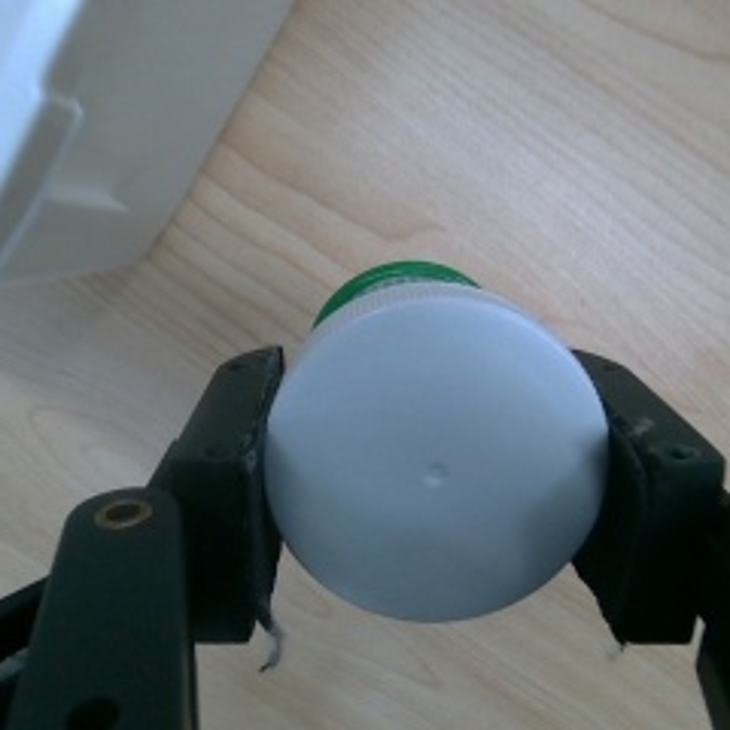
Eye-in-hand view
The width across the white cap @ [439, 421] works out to forty-one millimetres.
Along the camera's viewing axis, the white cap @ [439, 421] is seventy-eight millimetres out.
